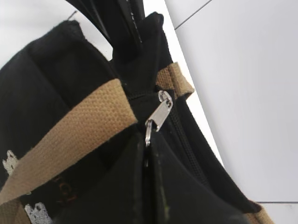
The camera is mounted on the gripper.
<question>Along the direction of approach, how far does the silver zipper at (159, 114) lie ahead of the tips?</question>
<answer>0.6 inches</answer>
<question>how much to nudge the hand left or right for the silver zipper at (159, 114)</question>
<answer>right: 0.3 inches</answer>
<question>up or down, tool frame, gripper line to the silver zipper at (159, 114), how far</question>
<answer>up: 0.5 inches</answer>
